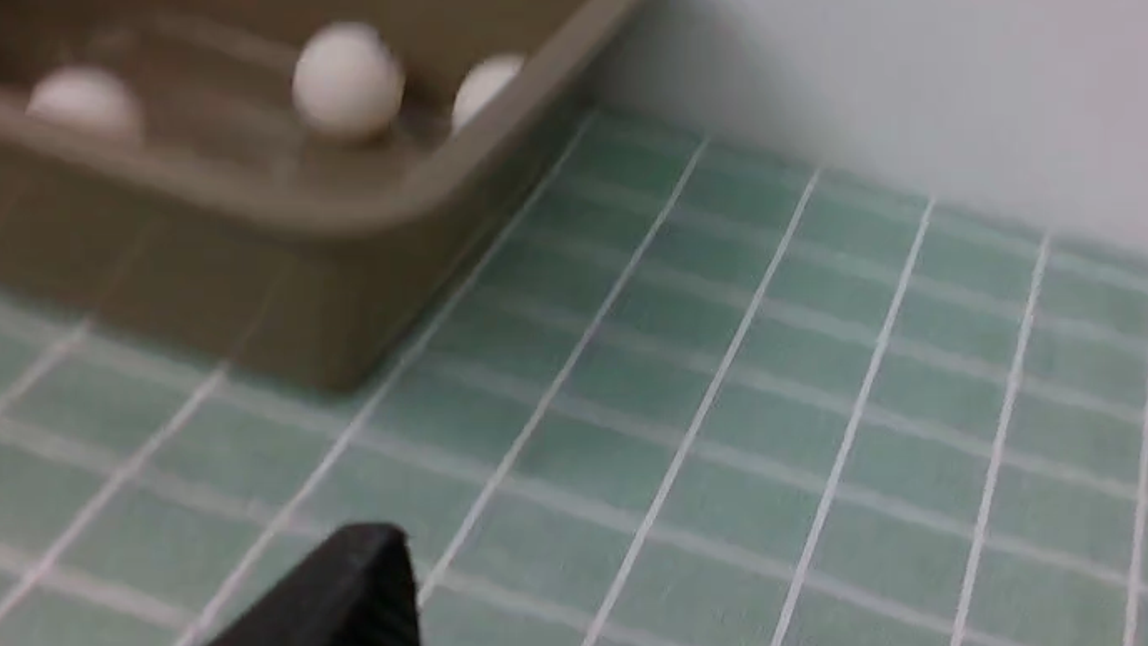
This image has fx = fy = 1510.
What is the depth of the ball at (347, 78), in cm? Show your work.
True span: about 4.1 cm
Edge pixels: (347, 24), (347, 139)
Apparent span = 139 - 24 = 115 px
Depth = focal length * true span / apparent span = 1510 * 4.1 / 115 = 53.8 cm
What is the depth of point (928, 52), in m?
0.53
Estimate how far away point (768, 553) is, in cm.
35.5
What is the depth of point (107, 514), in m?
0.36
